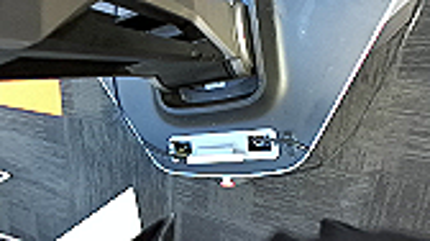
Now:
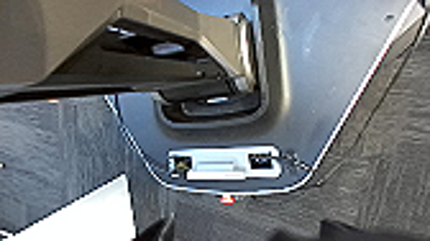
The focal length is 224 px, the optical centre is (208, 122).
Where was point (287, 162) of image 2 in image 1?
[285, 144]
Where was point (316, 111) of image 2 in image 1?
[312, 92]
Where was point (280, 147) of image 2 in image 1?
[277, 129]
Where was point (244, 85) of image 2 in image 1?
[241, 69]
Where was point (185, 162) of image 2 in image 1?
[185, 148]
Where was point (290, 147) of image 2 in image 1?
[287, 129]
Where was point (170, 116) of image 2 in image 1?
[169, 103]
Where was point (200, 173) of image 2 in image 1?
[200, 156]
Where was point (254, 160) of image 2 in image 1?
[252, 142]
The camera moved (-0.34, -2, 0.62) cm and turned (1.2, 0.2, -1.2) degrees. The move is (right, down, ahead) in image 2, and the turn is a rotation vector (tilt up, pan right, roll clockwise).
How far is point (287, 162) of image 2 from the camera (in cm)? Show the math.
Same point in image 1: (285, 144)
Lens distortion: small
Corrected for the turn = (285, 144) rotated by (-1.2, -0.2, 1.2) degrees = (284, 150)
Disparity in y = 150 - 162 = -12 px
Pixels from centre = 150 - 122 = 28 px
Depth = (focal length * move down - pixels from centre * move ahead) / disparity = (224 * (-2) - 28 * 0.62) / (-12) = (-448 - 17.36) / (-12) = -465.36 / (-12) = 38.8 cm
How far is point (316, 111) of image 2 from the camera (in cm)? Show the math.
Same point in image 1: (312, 92)
Lens distortion: small
Corrected for the turn = (312, 92) rotated by (-1.2, -0.2, 1.2) degrees = (311, 99)
Disparity in y = 99 - 111 = -12 px
Pixels from centre = 99 - 122 = -23 px
Depth = (focal length * move down - pixels from centre * move ahead) / disparity = (224 * (-2) - (-23) * 0.62) / (-12) = (-448 - (-14.26)) / (-12) = -433.74 / (-12) = 36.1 cm
